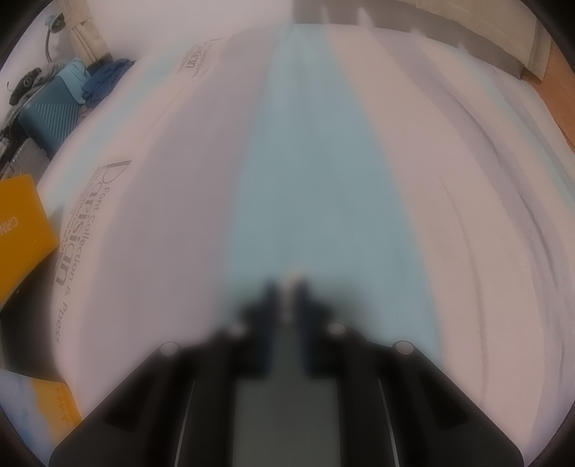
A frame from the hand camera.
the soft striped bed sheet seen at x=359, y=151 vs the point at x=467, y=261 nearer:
the point at x=467, y=261
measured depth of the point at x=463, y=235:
14 cm
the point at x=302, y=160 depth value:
20 cm
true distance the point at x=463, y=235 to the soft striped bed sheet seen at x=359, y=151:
13 cm
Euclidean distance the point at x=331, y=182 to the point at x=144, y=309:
18 cm
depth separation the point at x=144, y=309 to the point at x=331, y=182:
5 cm
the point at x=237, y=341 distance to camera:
7 cm
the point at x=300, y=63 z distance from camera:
34 cm
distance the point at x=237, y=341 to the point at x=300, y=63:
47 cm
